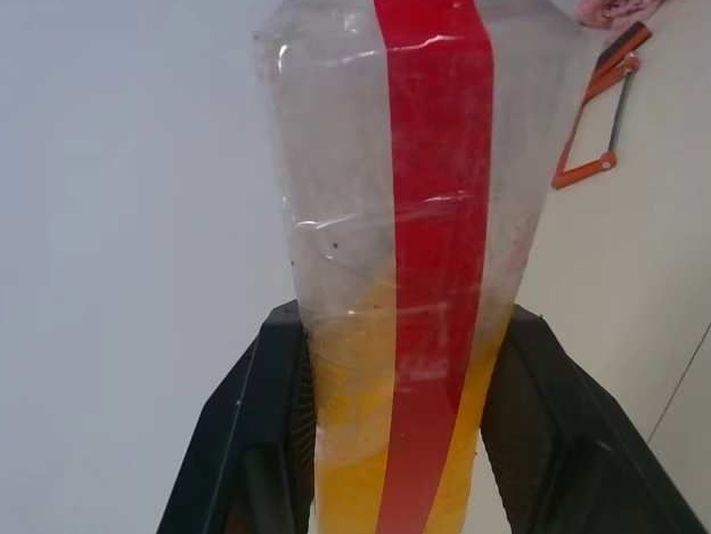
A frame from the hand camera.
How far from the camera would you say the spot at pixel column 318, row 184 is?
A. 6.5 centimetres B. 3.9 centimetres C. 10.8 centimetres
A
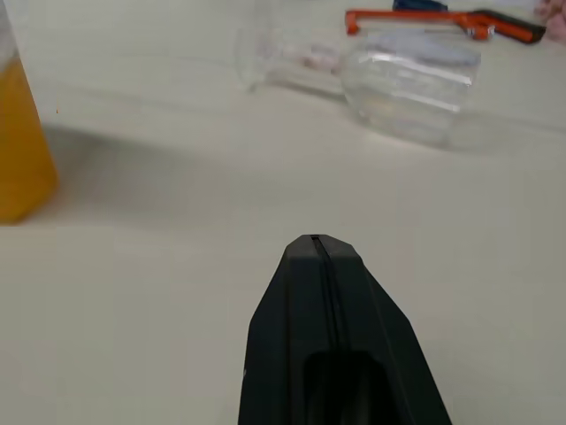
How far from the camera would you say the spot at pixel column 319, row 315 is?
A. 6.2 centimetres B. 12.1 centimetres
A
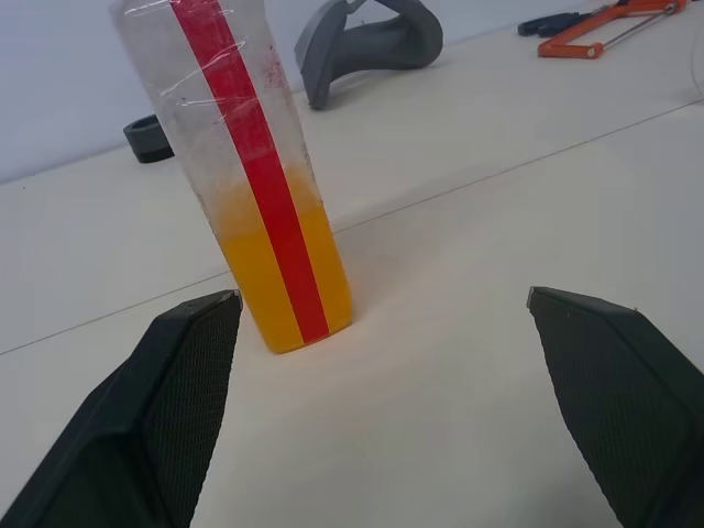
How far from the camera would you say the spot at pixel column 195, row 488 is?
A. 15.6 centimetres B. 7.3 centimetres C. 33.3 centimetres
B
